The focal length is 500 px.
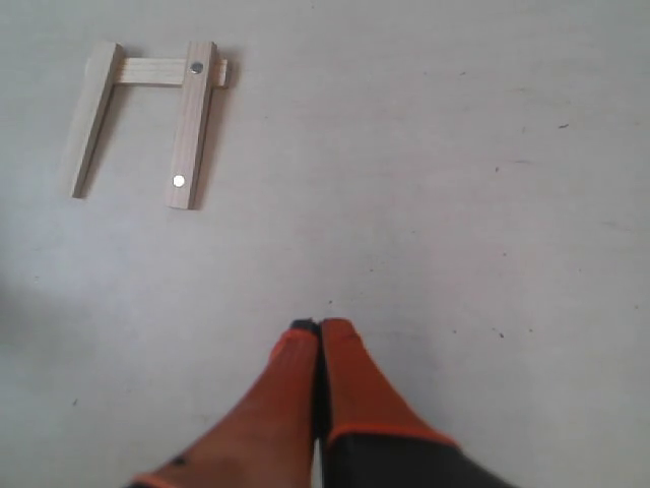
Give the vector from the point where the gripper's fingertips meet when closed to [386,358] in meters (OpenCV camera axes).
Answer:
(0.034, 0.041, 0.149)

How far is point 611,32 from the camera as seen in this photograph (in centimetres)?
26.8

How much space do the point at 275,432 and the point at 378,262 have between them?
0.212 metres

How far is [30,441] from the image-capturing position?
12.60 inches

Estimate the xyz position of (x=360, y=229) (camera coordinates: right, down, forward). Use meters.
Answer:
(0.021, 0.004, 0.286)

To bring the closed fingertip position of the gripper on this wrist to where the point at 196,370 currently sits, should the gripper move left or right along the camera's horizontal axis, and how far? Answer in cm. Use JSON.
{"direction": "left", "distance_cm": 7.5}

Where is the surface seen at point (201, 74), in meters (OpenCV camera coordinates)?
(-0.078, -0.094, 0.320)

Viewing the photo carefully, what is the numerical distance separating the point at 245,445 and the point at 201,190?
0.871 ft

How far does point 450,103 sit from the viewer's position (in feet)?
0.933

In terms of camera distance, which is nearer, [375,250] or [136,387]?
[375,250]

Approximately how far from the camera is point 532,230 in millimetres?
261

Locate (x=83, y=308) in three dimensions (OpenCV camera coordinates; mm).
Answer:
(-155, 56, 327)

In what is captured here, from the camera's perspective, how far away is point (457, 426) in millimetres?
254

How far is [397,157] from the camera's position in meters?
0.287

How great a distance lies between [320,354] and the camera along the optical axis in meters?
0.100

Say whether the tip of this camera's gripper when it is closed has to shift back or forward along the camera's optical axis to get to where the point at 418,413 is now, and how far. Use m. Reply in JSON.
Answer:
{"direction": "forward", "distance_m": 0.140}

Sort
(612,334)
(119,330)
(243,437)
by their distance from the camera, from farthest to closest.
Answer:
1. (119,330)
2. (612,334)
3. (243,437)

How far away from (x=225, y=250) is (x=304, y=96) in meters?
0.107

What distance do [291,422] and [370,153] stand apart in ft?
0.759

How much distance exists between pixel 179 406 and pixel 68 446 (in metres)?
0.080

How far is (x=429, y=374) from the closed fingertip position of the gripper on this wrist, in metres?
0.159

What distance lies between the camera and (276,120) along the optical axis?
31.3 cm

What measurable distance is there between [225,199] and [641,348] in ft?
0.772

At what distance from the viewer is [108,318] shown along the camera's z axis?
1.052 feet

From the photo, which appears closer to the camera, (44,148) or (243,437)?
(243,437)

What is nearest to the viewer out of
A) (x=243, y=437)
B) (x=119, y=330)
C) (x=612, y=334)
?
(x=243, y=437)

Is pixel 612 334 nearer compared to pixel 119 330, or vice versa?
pixel 612 334
